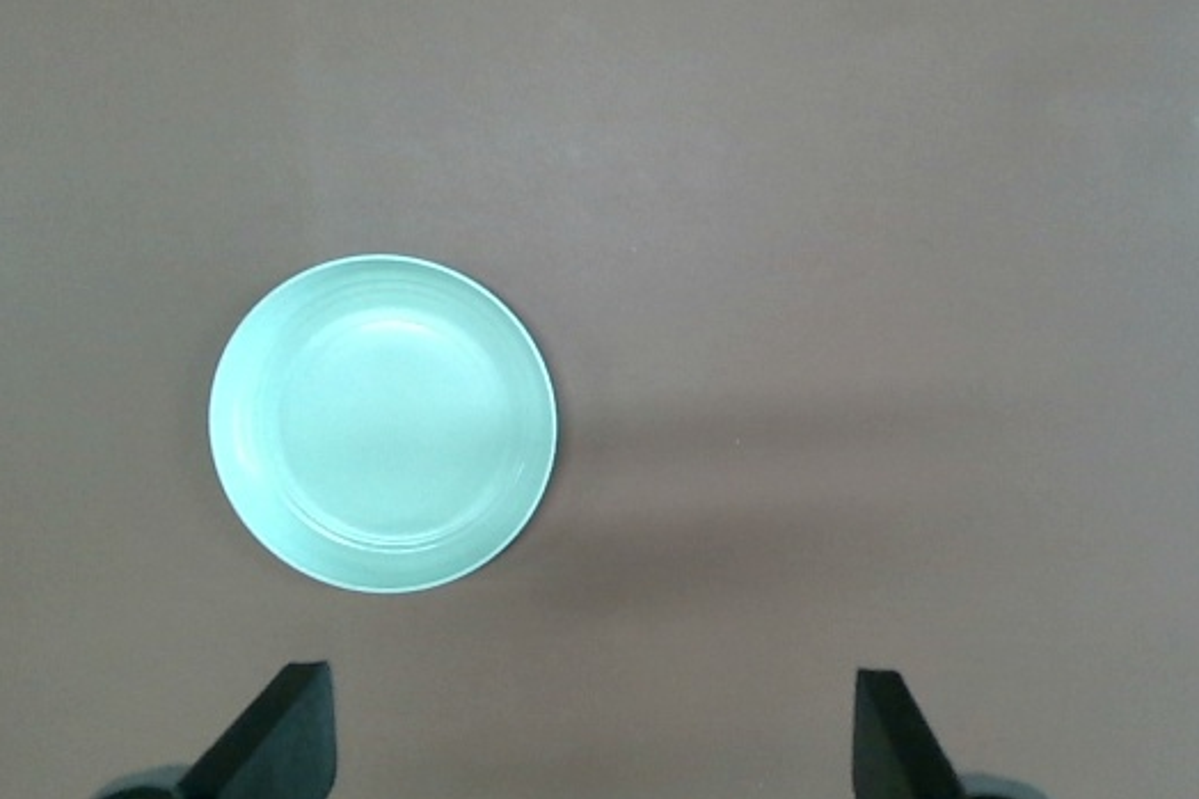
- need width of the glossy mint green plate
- 197 mm
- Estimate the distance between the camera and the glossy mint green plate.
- 531 mm
